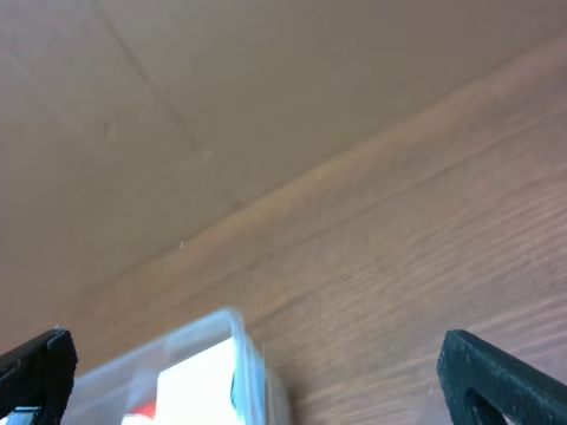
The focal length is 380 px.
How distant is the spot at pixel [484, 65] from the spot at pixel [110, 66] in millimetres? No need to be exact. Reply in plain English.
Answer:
It's about 544 millimeters.
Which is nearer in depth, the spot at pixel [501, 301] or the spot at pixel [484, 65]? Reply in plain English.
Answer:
The spot at pixel [501, 301], I think.
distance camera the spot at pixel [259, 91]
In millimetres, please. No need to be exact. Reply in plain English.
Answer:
559 millimeters or so.
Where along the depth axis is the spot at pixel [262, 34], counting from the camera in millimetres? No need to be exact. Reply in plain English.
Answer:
Somewhere near 522 millimeters.
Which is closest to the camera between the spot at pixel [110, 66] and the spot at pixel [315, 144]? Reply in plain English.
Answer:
The spot at pixel [110, 66] is closest.
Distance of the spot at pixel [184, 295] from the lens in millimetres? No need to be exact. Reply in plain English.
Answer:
Estimated at 557 millimeters.
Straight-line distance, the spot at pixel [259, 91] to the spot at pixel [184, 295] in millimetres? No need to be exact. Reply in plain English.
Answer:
Approximately 320 millimeters.
